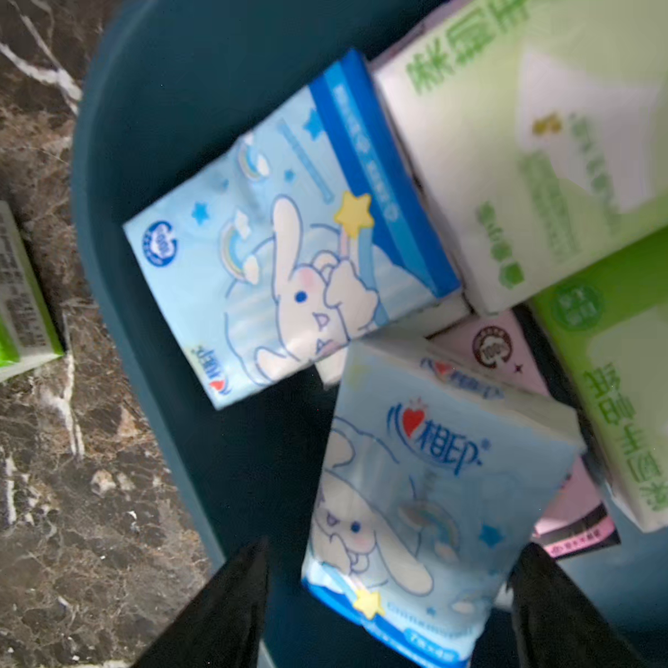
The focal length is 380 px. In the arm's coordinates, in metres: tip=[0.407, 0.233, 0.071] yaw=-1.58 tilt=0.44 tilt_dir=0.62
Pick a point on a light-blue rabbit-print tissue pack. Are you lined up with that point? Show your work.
Light-blue rabbit-print tissue pack: at (432, 463)
Spot straight below the gripper: (386, 555)
Offset right in the picture ≈ 0.012 m
Offset up in the picture ≈ 0.027 m
Picture right, in the arm's axes = (cos(yaw), sin(yaw)) = (cos(-1.58), sin(-1.58)) = (-0.009, -1.000)
Picture up, in the arm's axes = (-sin(yaw), cos(yaw)) = (1.000, -0.009)
Move = offset right × picture right + offset up × picture up = 0.012 × (-0.009, -1.000) + 0.027 × (1.000, -0.009) = (0.027, -0.012) m
New position = tip + move = (0.407, 0.233) + (0.027, -0.012) = (0.434, 0.221) m
Distance to move = √(0.027² + (-0.012)²) = 0.030 m
Lined up (within 0.02 m)? 0.030 ≥ 0.02, so no
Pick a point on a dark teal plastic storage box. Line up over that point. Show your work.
Dark teal plastic storage box: at (132, 115)
Spot straight below the gripper: (386, 555)
Offset right in the picture ≈ -0.061 m
Offset up in the picture ≈ 0.100 m
Picture right, in the arm's axes = (cos(yaw), sin(yaw)) = (cos(-1.58), sin(-1.58)) = (-0.009, -1.000)
Picture up, in the arm's axes = (-sin(yaw), cos(yaw)) = (1.000, -0.009)
Move = offset right × picture right + offset up × picture up = -0.061 × (-0.009, -1.000) + 0.100 × (1.000, -0.009) = (0.101, 0.060) m
New position = tip + move = (0.407, 0.233) + (0.101, 0.060) = (0.508, 0.293) m
Distance to move = √(0.101² + 0.060²) = 0.117 m
Lined up to begin with (within 0.02 m)? 0.117 ≥ 0.02, so no
